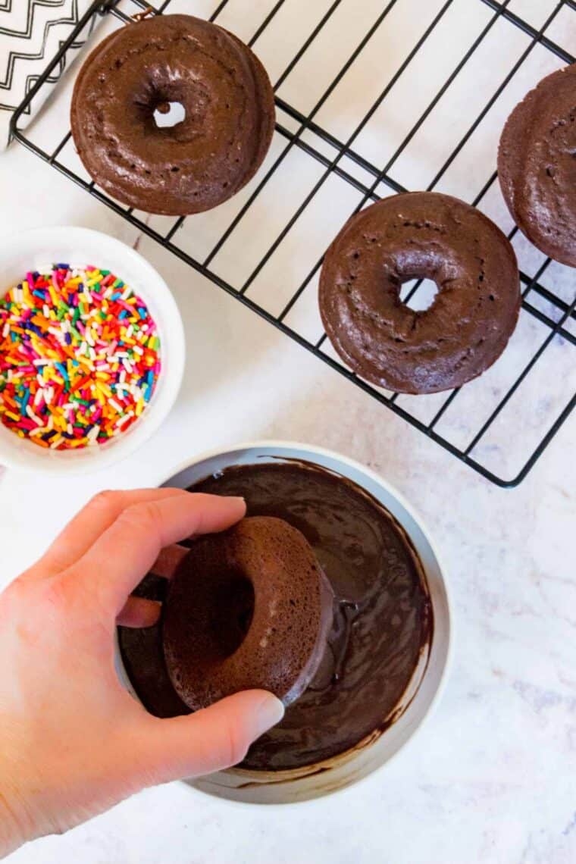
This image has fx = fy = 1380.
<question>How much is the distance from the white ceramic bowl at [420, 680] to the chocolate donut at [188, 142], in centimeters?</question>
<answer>~23.6 cm</answer>
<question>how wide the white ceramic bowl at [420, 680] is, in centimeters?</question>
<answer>~13.5 cm</answer>
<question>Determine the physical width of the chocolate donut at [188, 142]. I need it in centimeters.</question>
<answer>~8.0 cm</answer>
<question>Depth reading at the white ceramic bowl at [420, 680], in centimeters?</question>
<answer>~56.1 cm</answer>
